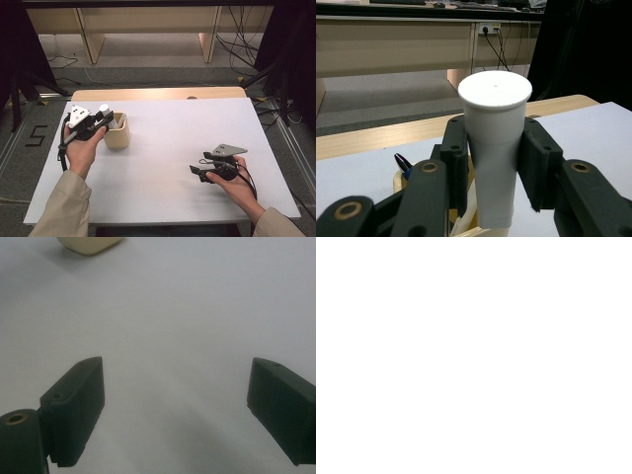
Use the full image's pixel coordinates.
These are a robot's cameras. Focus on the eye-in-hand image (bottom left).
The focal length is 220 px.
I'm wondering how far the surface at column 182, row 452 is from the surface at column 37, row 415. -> 90 millimeters
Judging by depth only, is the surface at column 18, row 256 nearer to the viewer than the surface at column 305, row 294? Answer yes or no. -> No
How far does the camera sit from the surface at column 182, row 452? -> 128 millimeters
